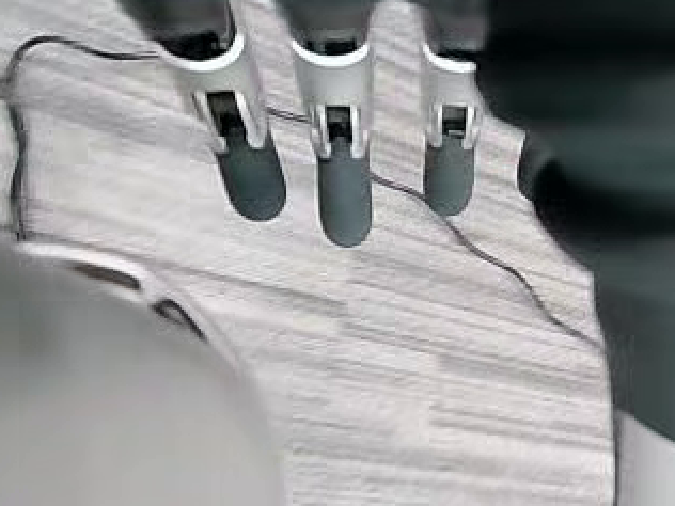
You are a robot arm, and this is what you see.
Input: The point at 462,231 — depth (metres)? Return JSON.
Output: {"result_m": 0.740}
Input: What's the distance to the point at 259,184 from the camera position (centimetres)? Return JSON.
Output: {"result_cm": 15.6}
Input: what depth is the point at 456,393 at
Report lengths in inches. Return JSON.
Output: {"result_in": 27.2}
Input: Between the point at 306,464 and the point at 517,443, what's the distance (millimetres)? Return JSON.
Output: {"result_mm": 246}
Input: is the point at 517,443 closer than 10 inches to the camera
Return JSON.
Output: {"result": false}
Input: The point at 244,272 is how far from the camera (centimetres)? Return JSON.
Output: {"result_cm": 65.4}
